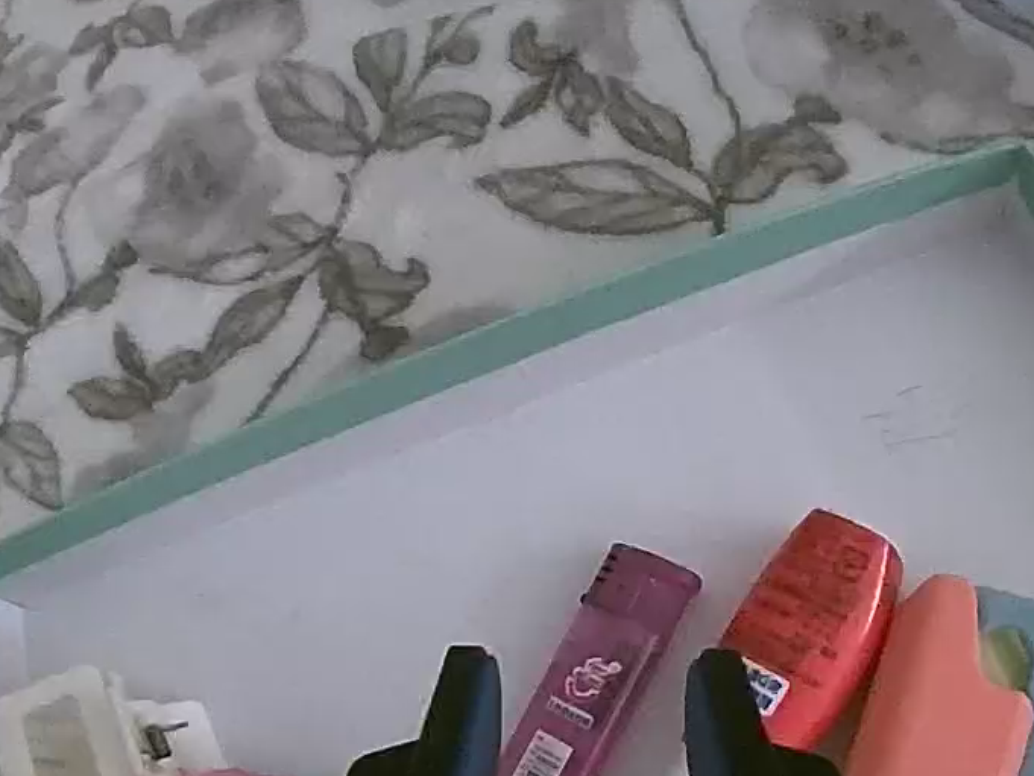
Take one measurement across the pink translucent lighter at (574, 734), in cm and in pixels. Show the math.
Actual size ≈ 1.7 cm
Edge pixels: (525, 708), (606, 751)
Apparent size = √((606 − 525)² + (751 − 708)²) = 92 px
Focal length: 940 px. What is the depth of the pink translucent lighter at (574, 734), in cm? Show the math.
Distance = focal length × actual size / apparent size = 940 × 1.7 / 92 = 17.4 cm
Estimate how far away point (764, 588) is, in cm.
16.8
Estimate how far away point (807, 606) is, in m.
0.161
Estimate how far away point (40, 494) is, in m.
0.238
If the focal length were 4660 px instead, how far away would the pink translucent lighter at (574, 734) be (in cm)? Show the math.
Distance = focal length × actual size / apparent size = 4660 × 1.7 / 92 = 86.1 cm
